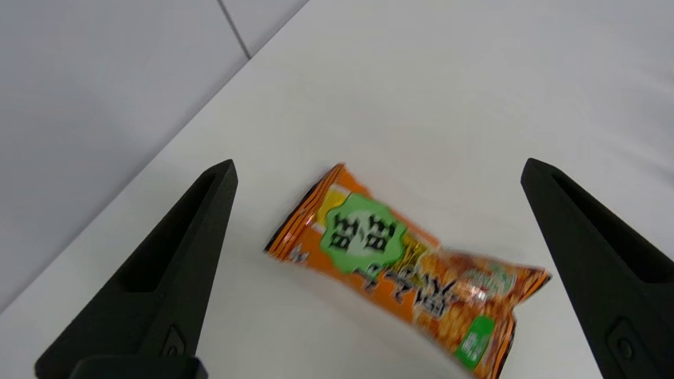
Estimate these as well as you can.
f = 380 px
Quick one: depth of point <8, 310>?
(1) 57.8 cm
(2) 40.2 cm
(2) 40.2 cm
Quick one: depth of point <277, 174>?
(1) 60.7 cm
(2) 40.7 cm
(2) 40.7 cm
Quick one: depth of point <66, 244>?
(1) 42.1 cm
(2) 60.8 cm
(1) 42.1 cm
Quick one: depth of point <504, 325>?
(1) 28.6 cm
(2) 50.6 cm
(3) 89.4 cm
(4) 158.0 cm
(1) 28.6 cm
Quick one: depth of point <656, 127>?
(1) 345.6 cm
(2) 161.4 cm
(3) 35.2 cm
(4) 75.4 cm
(3) 35.2 cm
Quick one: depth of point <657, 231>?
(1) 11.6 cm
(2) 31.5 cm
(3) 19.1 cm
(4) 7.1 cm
(2) 31.5 cm
